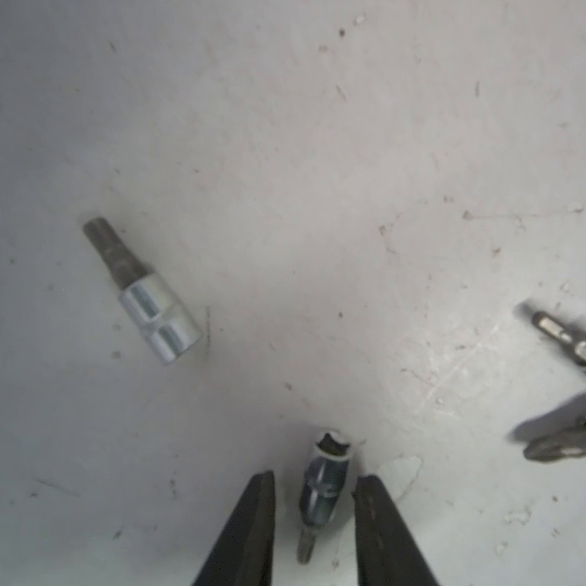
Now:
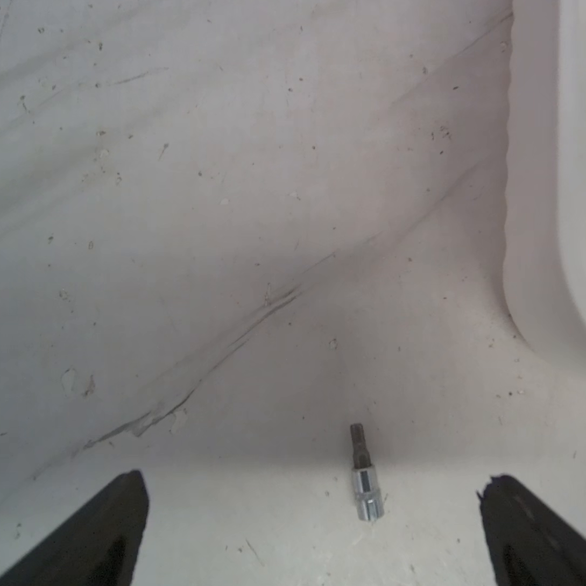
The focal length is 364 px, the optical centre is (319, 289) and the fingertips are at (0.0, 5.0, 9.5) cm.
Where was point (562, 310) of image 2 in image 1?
out of view
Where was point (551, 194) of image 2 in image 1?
out of view
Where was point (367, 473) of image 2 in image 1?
[141, 288]
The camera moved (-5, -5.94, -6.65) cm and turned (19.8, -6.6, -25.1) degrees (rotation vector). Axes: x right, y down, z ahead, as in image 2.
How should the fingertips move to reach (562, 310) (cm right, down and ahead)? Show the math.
Same point in image 1: out of view, so can't triangulate
Depth ≈ 10.7 cm
Right of the camera = (x − centre x) × depth ÷ focal length = (562 − 319) × 10.7 ÷ 364 = 7.1 cm
Down from the camera = (y − centre y) × depth ÷ focal length = (310 − 289) × 10.7 ÷ 364 = 0.6 cm
Offset = (right, down, depth) − fingertips = (7.1, 0.6, 10.7) − (0.0, 5.0, 9.5) = (7.1, -4.4, 1.2) cm
Between the fingers? no
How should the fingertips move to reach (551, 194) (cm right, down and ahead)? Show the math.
Same point in image 1: out of view, so can't triangulate
Depth ≈ 10.8 cm
Right of the camera ≈ 6.9 cm
Down from the camera ≈ -2.6 cm
Offset = (right, down, depth) − fingertips = (6.9, -2.6, 10.8) − (0.0, 5.0, 9.5) = (6.9, -7.6, 1.3) cm
Between the fingers? no
